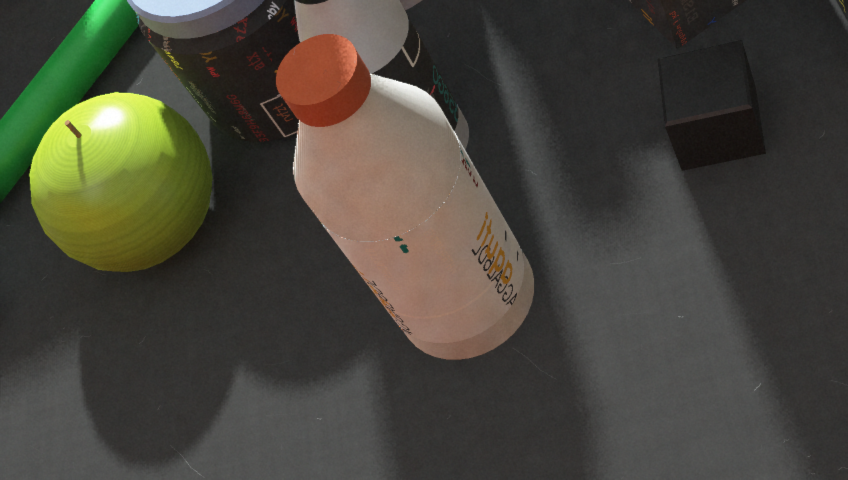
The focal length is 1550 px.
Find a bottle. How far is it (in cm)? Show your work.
Pixel: (403, 201)
Endpoints: (330, 235), (467, 154)
Apparent size = sqrt((467 - 330)^2 + (235 - 154)^2) = 159 px
Physical size: about 5.9 cm
Depth = focal length * physical size / apparent size = 1550 * 5.9 / 159 = 57.5 cm
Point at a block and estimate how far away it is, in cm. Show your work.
Pixel: (711, 105)
Endpoints: (699, 50), (721, 162)
Apparent size = sqrt((721 - 699)^2 + (162 - 50)^2) = 114 px
Physical size: about 4.7 cm
Depth = focal length * physical size / apparent size = 1550 * 4.7 / 114 = 63.9 cm
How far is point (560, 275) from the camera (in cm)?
64.2
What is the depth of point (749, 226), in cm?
62.3
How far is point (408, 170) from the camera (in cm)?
54.4
